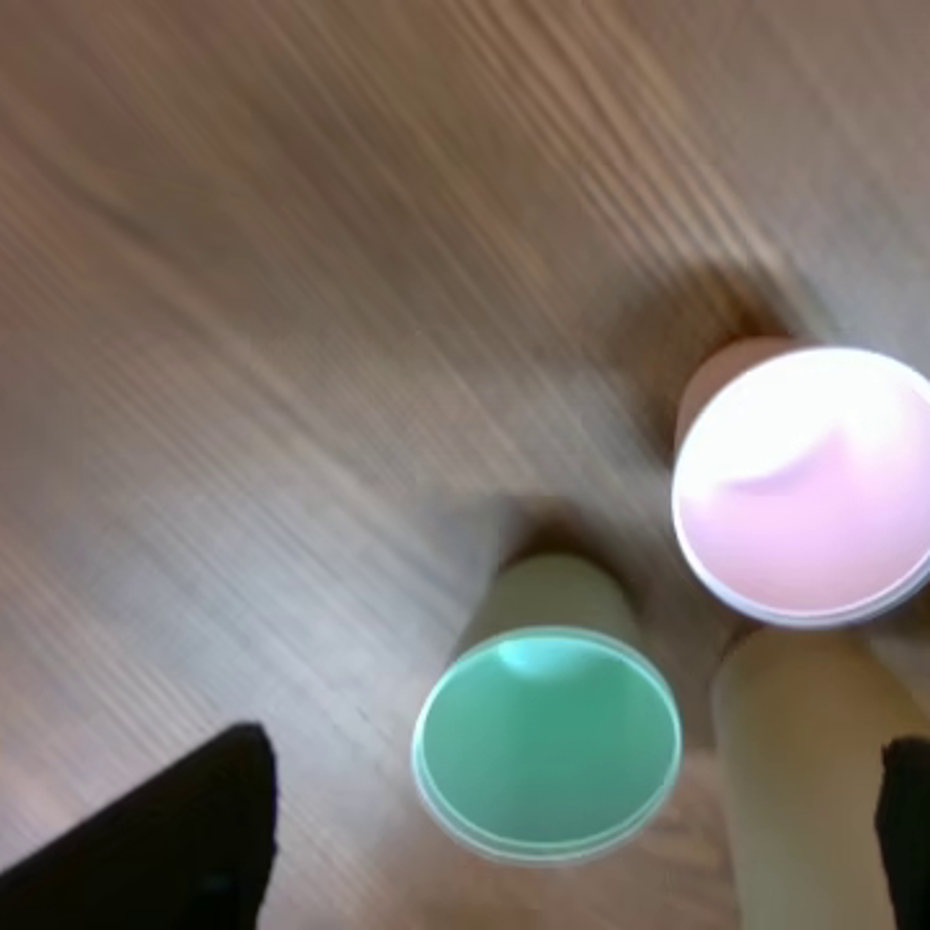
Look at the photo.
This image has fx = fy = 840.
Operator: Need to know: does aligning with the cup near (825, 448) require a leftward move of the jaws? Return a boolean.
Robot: False
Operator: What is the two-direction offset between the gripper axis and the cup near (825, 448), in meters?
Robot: 0.069 m right / 0.028 m down
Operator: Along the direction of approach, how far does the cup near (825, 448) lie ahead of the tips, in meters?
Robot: Approx. 0.147 m
